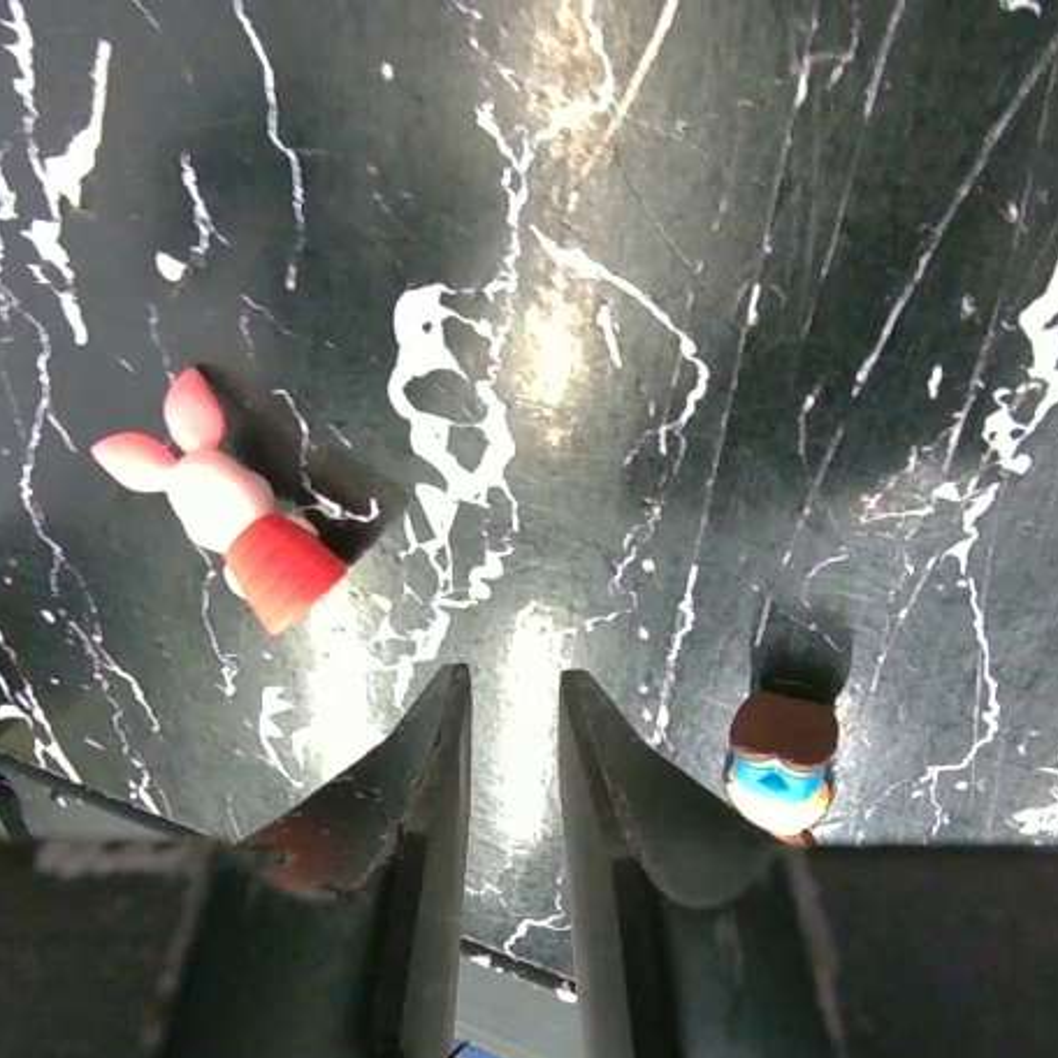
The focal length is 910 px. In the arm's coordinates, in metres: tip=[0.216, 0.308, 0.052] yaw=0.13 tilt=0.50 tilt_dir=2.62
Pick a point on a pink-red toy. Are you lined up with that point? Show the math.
Pink-red toy: pixel (279, 567)
Spot straight below the gripper: (596, 560)
Error right in the picture ≈ -0.063 m
Error up in the picture ≈ -0.006 m
Picture right, in the arm's axes = (cos(yaw), sin(yaw)) = (cos(0.13), sin(0.13)) = (0.992, 0.130)
Picture up, in the arm's axes = (-sin(yaw), cos(yaw)) = (-0.130, 0.992)
Move = error right × picture right + error up × picture up = -0.063 × (0.992, 0.130) + (-0.006) × (-0.130, 0.992) = (-0.062, -0.014) m
Target = tip + move = (0.216, 0.308) + (-0.062, -0.014) = (0.154, 0.294) m
Length of the move = √((-0.062)² + (-0.014)²) = 0.064 m
Lined up (within 0.02 m)? 0.064 ≥ 0.02, so no
